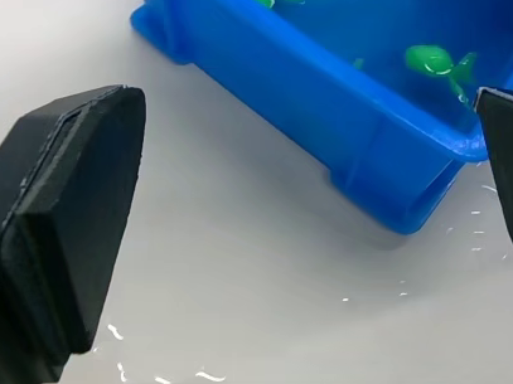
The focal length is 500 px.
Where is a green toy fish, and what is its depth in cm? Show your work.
Pixel: (431, 61)
Endpoints: (410, 68), (473, 80)
Size in the image = sqrt((473 - 410)^2 + (80 - 68)^2) = 64 px
True size: about 3.3 cm
Depth = focal length * true size / size in the image = 500 * 3.3 / 64 = 25.8 cm
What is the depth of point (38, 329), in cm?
6.1
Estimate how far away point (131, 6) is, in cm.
28.7
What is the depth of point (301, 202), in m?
0.23
